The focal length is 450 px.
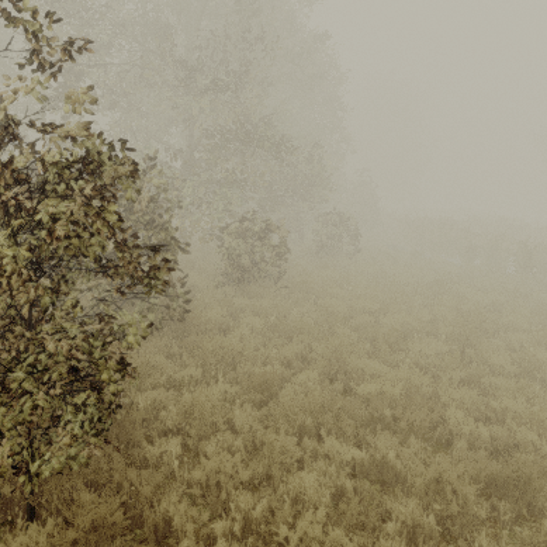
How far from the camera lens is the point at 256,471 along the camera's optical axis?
503 cm

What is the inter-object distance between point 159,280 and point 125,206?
18.5 ft

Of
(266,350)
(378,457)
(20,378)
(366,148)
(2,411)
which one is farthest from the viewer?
(366,148)

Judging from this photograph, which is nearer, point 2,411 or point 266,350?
point 2,411

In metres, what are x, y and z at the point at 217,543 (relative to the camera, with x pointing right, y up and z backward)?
(-0.50, -2.30, -3.99)

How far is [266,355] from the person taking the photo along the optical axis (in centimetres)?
841

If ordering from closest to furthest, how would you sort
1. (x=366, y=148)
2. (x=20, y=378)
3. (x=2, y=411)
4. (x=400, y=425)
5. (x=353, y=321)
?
1. (x=2, y=411)
2. (x=20, y=378)
3. (x=400, y=425)
4. (x=353, y=321)
5. (x=366, y=148)

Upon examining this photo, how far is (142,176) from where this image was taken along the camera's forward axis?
831cm

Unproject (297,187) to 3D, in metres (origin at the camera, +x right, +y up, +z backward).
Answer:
(1.02, 3.96, -20.53)

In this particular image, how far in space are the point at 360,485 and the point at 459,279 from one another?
12.3 meters

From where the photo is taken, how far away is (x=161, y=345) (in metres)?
8.07

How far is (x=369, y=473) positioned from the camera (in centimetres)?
567

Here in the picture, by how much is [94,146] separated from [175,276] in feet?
36.9

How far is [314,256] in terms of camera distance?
19742 mm

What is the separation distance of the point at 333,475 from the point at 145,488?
2.08 metres

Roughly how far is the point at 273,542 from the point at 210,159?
13540 millimetres

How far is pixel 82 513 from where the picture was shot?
3.86 m

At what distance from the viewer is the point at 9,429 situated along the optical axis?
3269mm

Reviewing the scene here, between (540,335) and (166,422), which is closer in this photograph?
(166,422)

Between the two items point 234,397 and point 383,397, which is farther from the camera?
point 234,397

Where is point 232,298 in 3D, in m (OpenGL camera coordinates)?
(-1.14, -0.66, -12.11)

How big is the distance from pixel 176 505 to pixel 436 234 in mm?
22133
